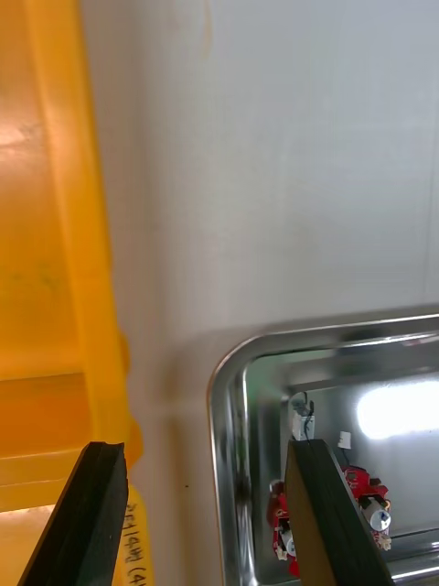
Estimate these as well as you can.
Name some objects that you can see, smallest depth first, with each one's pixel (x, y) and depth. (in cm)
- yellow plastic bin: [62, 371]; 22.0 cm
- small white motor: [286, 537]; 24.7 cm
- silver metal tray: [375, 379]; 25.0 cm
- small white motor: [379, 518]; 25.1 cm
- red electronic component: [369, 492]; 26.7 cm

